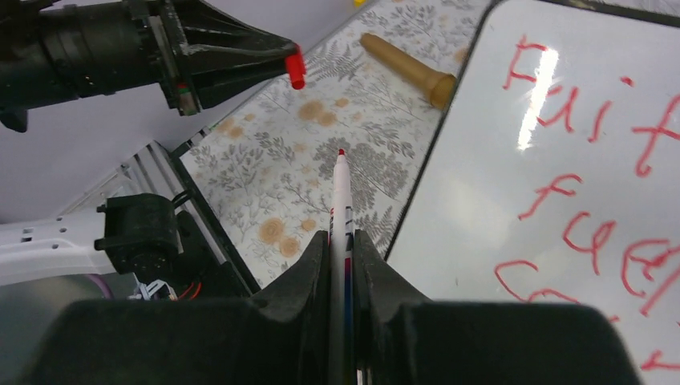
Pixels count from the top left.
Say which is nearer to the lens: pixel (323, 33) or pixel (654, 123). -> Pixel (654, 123).
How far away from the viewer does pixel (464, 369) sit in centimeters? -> 3.0 cm.
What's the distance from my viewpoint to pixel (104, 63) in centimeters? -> 23.0 cm.
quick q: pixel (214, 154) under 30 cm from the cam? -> No.
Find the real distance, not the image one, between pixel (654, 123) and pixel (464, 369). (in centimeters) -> 26.0 cm.
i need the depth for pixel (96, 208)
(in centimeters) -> 37.7 cm.
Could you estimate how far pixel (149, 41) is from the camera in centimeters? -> 21.7 cm.
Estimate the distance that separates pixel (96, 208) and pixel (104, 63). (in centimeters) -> 21.0 cm.
